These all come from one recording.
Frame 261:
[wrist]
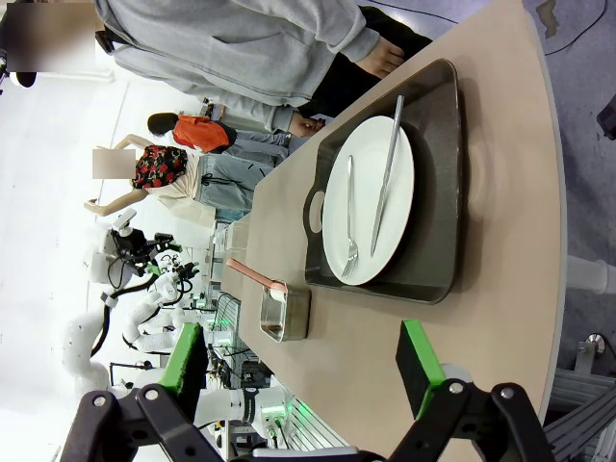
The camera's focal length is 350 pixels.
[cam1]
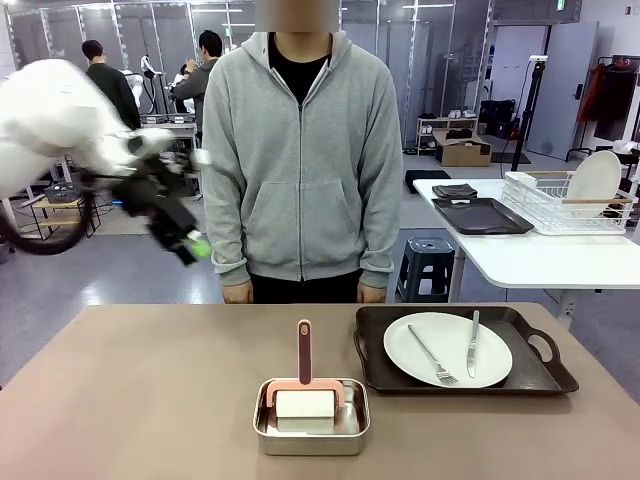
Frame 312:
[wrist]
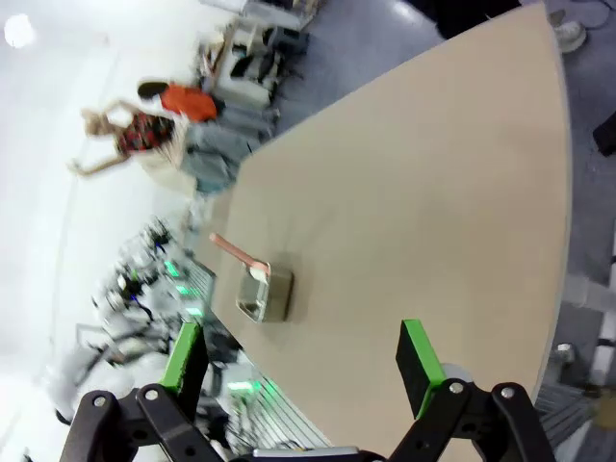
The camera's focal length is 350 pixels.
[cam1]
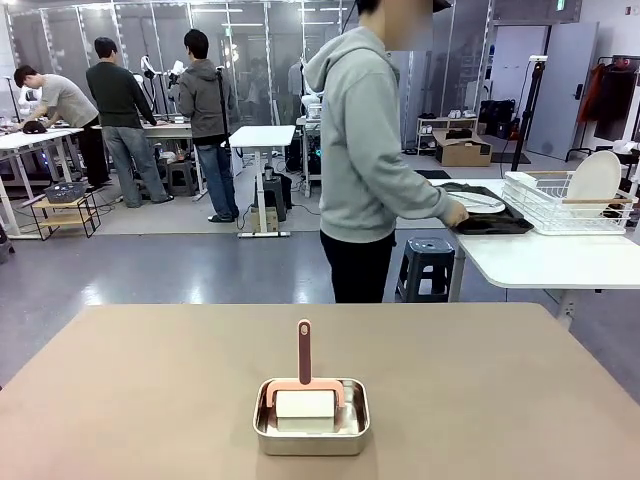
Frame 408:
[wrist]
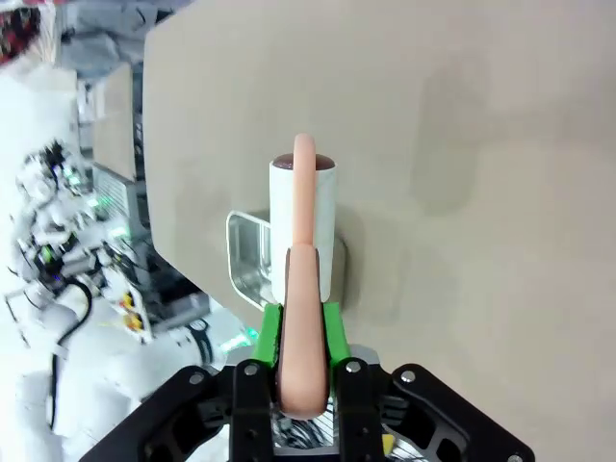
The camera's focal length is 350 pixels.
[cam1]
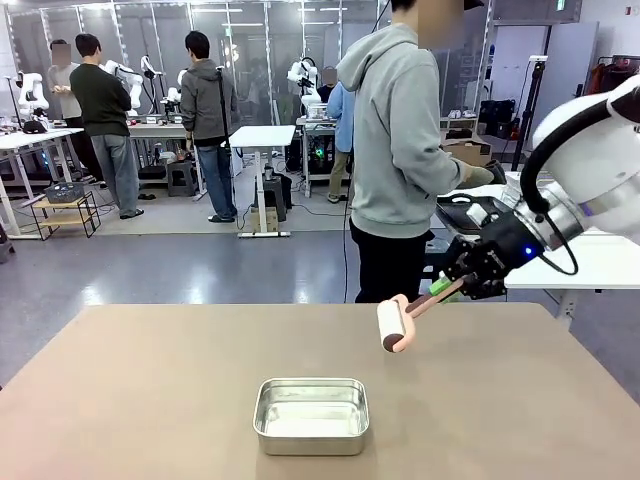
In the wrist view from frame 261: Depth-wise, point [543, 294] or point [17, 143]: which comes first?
point [543, 294]

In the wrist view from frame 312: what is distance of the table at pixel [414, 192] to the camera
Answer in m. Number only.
0.44

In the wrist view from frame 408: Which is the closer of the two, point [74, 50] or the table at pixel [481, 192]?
table at pixel [481, 192]

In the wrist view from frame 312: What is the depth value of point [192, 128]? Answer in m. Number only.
1.92

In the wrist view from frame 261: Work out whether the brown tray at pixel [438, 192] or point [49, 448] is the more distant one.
point [49, 448]

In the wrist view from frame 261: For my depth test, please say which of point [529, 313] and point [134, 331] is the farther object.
point [134, 331]

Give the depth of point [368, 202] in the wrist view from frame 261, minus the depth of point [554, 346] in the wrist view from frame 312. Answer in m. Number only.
-0.36

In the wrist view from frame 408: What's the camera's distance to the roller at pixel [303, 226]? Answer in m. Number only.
0.19

